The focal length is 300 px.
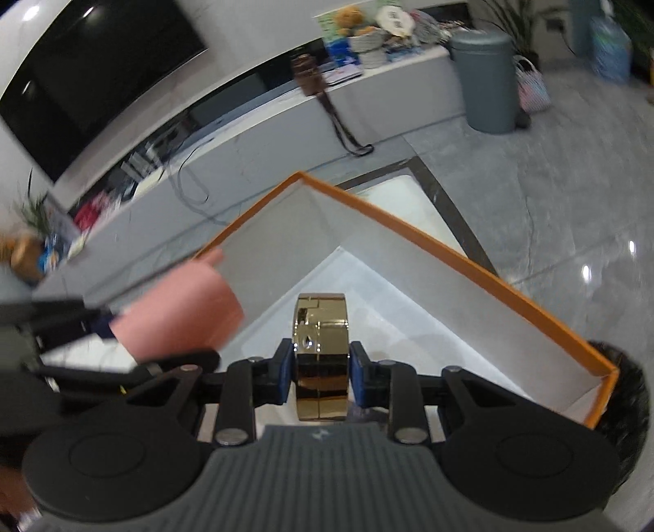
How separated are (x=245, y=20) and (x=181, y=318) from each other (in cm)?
137.8

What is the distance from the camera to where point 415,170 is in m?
1.030

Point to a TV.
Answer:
[94,74]

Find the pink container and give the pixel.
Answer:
(180, 311)

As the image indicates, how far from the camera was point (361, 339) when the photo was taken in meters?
0.281

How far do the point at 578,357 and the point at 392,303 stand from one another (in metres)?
0.191

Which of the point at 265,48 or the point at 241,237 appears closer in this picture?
the point at 241,237

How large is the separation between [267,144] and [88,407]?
124.4cm

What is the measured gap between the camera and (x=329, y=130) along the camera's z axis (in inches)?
45.50

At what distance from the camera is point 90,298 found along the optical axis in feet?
5.210

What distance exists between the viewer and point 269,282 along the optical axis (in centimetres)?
32.4

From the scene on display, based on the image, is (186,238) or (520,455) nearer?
(520,455)

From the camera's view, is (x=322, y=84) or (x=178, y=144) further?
(x=178, y=144)

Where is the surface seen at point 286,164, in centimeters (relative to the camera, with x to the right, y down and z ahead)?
(-15.2, -46.9, 125.5)

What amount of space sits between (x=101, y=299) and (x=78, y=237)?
0.434m

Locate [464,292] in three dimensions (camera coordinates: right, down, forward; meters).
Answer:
(0.094, 0.012, 0.187)

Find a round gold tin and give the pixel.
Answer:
[322,348]

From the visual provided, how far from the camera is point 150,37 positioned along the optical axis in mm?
825

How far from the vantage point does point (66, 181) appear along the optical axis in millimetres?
1303

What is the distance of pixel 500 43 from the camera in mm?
680
